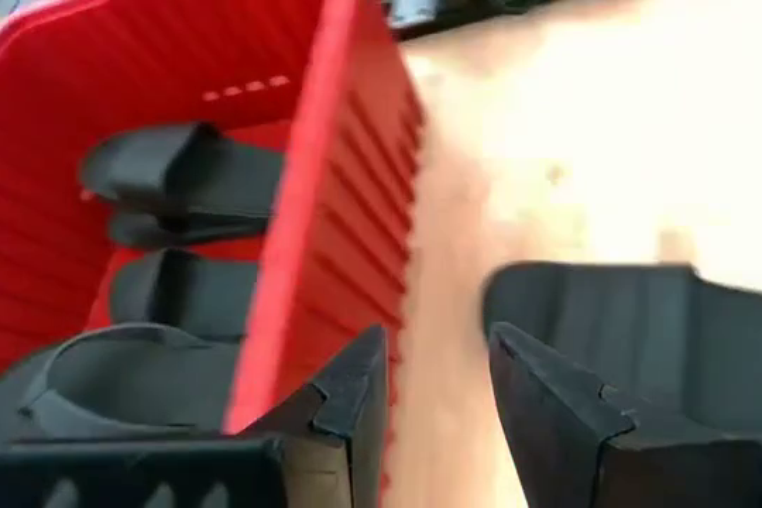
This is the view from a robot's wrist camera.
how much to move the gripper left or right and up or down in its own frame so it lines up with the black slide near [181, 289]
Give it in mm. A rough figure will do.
Left 229 millimeters, down 132 millimeters.

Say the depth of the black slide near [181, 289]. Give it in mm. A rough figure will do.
Roughly 462 millimeters.

